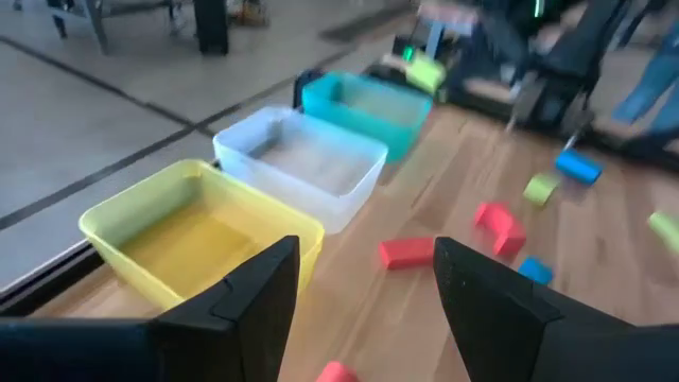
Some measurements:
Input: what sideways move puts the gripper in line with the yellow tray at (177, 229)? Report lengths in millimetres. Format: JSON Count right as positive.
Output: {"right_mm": -189}
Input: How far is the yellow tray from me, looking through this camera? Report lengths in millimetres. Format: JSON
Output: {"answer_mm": 370}
